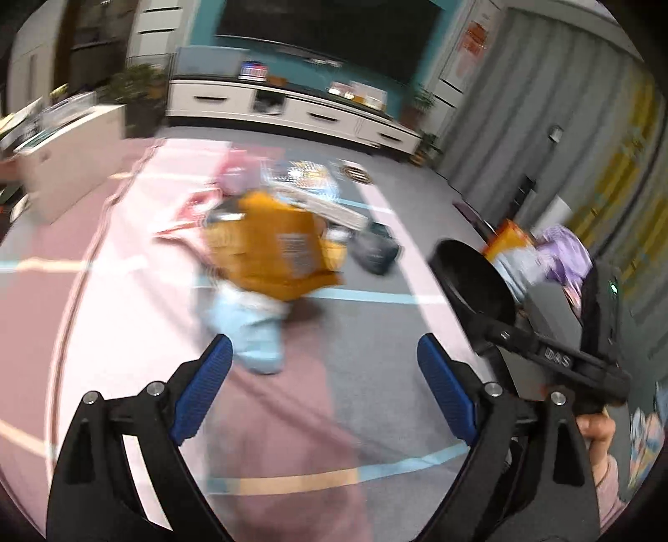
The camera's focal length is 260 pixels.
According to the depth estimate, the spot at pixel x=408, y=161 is 235 cm from the camera.
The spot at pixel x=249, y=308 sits 20 cm from the camera.
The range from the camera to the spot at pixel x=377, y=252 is 32 cm.
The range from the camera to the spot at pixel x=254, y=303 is 20 cm.
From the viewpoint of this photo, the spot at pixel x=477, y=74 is 171 cm away.
